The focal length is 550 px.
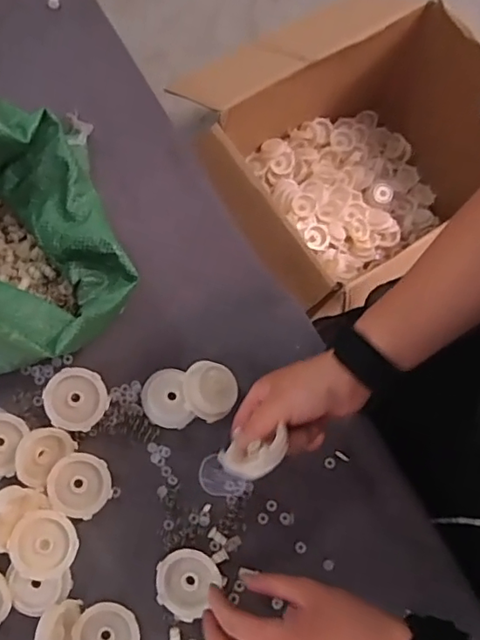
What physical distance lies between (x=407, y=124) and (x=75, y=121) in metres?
1.008

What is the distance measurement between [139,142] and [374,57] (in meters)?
0.798

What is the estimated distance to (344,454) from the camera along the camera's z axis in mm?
527

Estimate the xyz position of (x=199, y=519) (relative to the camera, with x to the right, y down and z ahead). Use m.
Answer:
(-0.038, 0.179, 0.480)

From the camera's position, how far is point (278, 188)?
4.126ft

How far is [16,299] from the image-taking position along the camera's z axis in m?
0.410

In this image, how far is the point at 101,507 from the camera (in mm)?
457

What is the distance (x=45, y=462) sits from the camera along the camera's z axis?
0.457m

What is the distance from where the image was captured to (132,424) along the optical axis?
48.8 centimetres

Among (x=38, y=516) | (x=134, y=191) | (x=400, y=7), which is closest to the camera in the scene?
(x=38, y=516)

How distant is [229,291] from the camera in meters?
0.540

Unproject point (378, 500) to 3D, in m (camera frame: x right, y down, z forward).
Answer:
(0.125, 0.171, 0.530)

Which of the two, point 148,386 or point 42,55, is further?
point 42,55

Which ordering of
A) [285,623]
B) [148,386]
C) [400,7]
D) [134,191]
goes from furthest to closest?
[400,7]
[134,191]
[148,386]
[285,623]

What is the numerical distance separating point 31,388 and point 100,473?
0.330 feet

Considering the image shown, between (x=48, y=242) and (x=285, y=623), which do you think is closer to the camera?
(x=285, y=623)

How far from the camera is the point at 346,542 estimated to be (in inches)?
20.24

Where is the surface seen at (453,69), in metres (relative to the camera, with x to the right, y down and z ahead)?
(0.406, -0.488, 1.211)

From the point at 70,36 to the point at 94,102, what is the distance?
0.091 metres

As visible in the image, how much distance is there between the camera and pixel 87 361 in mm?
488

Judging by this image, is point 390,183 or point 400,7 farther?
point 390,183

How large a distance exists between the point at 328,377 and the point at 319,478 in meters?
0.153
